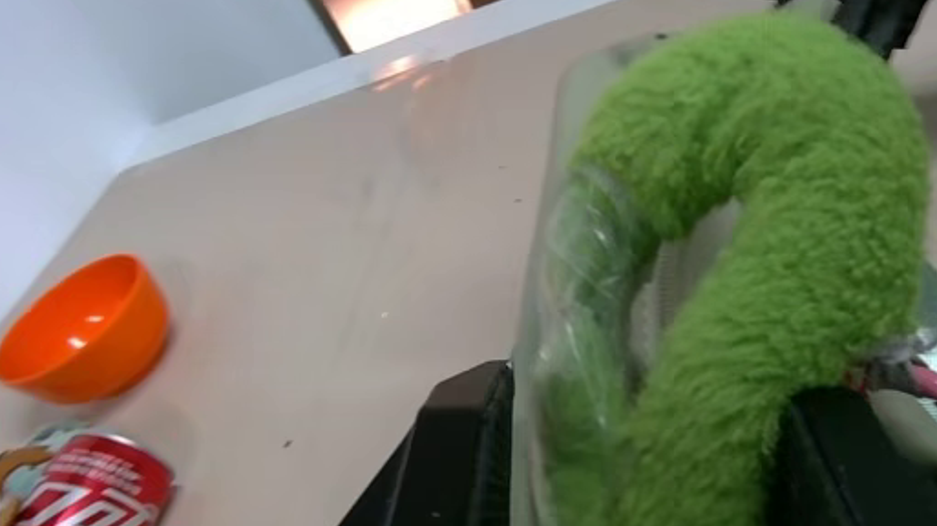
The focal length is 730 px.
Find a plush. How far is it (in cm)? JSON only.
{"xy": [740, 322], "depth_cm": 7.5}
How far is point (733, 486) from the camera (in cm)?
7.4
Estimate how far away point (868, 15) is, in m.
0.222
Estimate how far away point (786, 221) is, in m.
0.076
